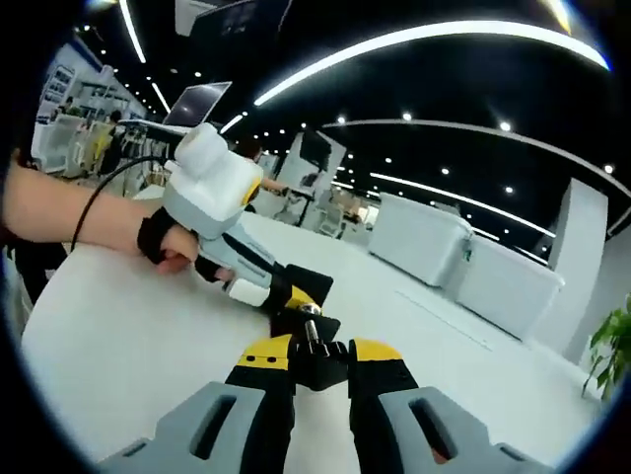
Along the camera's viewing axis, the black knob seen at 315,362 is 4 in out.
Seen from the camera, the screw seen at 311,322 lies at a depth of 6 in.
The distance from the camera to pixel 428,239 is 28 in.
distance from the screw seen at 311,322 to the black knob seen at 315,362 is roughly 2 in
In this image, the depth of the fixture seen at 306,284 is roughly 8 in.
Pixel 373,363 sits 3 in from the camera.
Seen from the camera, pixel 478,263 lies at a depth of 22 in.
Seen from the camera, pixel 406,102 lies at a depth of 99 in.
